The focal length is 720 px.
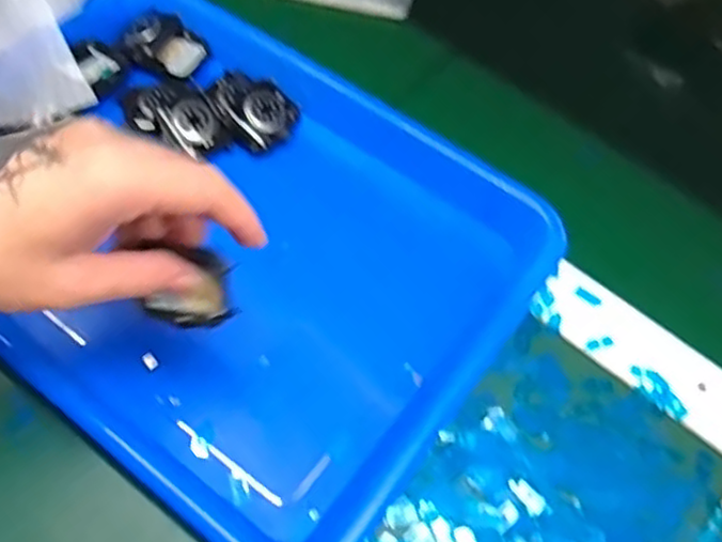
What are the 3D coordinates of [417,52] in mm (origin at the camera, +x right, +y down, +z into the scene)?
(36, -148, 504)

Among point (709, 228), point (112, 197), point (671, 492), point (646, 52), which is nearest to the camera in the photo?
point (112, 197)

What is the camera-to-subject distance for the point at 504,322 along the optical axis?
0.380 meters

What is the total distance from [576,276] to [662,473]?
112 millimetres

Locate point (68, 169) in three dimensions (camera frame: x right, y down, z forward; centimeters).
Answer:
(-10.2, -3.6, 24.0)

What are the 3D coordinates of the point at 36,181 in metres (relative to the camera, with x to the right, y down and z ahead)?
(-0.113, -0.032, 0.239)

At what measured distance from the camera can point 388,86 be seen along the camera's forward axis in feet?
1.632

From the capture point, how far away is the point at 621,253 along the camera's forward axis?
1.821 feet

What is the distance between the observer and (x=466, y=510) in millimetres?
354

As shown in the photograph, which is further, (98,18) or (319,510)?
(98,18)

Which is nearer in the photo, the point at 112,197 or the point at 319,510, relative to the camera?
the point at 112,197

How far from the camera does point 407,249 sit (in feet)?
1.353

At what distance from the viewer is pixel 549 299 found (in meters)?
0.418

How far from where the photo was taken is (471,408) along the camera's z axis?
14.89 inches

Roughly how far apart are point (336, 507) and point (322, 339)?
3.48 inches

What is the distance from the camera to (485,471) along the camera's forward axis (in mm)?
365

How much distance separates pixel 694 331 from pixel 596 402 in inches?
7.97

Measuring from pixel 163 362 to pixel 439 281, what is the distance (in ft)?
0.505

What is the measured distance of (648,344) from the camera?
1.354 ft

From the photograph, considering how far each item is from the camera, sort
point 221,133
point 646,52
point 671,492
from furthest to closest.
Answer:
point 646,52, point 221,133, point 671,492

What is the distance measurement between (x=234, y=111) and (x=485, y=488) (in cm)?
25.3

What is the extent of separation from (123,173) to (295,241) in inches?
6.66

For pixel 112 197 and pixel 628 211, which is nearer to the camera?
pixel 112 197
